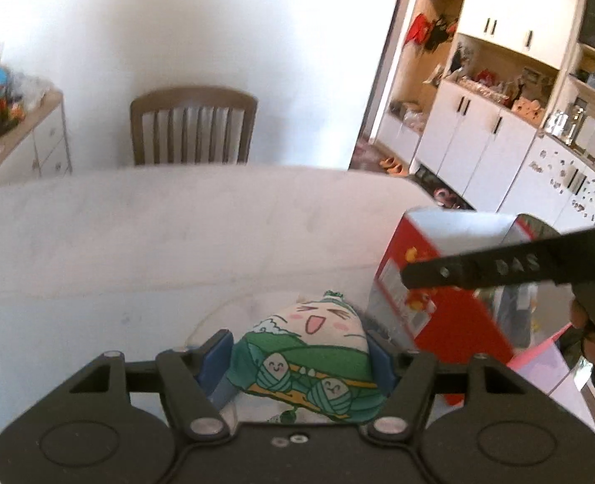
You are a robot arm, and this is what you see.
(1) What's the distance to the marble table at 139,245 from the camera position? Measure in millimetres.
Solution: Around 378mm.
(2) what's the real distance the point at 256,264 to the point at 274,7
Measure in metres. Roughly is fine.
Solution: ~1.04m
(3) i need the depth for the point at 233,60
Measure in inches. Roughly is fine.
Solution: Roughly 40in from the viewpoint.
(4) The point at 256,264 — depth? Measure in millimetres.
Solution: 396mm.
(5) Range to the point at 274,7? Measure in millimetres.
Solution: Estimated at 913mm.
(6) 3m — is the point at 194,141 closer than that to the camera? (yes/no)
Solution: Yes.
